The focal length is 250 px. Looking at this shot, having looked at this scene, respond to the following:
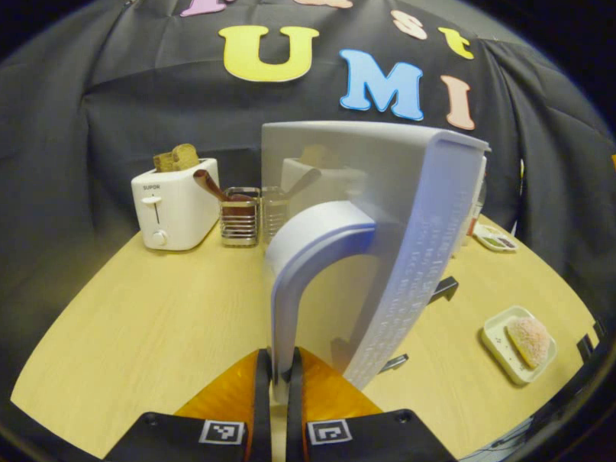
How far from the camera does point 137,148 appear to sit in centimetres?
64.7

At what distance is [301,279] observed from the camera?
0.077m

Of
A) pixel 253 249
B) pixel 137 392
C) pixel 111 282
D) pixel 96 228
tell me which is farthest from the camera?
pixel 96 228

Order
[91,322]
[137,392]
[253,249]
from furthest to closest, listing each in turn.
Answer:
[253,249]
[91,322]
[137,392]

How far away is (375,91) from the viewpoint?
79.5cm

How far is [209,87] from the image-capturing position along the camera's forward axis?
2.108 ft

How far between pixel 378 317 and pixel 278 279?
4.1 centimetres

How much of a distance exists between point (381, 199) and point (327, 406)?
8.9 cm

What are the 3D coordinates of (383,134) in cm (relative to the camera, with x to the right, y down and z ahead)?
(2.6, -3.7, 7.4)

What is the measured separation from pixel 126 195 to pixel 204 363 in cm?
79.4

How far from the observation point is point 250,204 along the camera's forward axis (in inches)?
17.17

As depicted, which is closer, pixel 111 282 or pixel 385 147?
pixel 385 147

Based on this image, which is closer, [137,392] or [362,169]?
[362,169]

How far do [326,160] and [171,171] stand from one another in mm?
440

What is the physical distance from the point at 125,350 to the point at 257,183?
730 millimetres

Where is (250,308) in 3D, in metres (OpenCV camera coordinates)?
(-0.078, 0.123, 0.315)

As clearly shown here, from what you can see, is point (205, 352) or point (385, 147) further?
point (205, 352)

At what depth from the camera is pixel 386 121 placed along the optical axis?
2.838 ft

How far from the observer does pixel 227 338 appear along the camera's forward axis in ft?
0.847

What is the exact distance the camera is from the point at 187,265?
39.7 cm

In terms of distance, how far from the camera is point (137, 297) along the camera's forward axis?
0.296 metres

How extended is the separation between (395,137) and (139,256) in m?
0.500

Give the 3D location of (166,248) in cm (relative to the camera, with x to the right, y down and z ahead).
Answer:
(-27.9, 3.5, 42.5)
